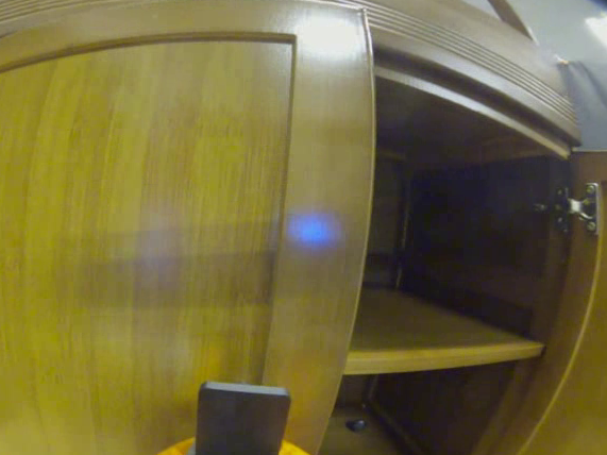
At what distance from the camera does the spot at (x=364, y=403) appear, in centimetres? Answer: about 60.2 centimetres
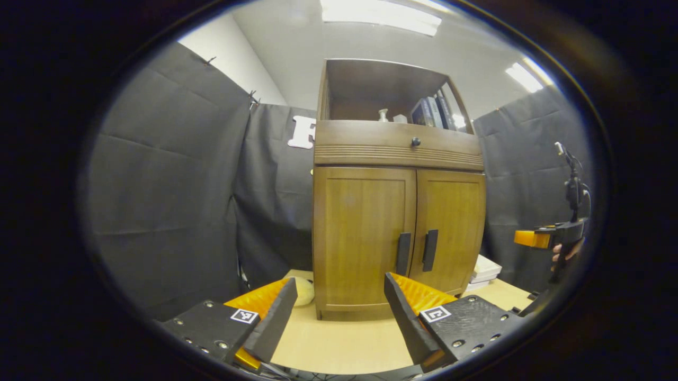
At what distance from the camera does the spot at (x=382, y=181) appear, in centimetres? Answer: about 45.8 centimetres
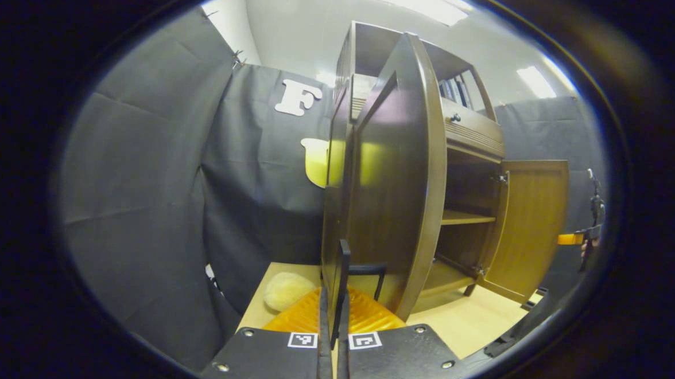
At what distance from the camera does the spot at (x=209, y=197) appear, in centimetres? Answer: about 70.1 centimetres
